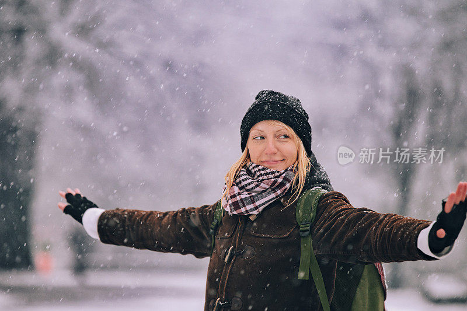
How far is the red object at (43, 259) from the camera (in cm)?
1060.4
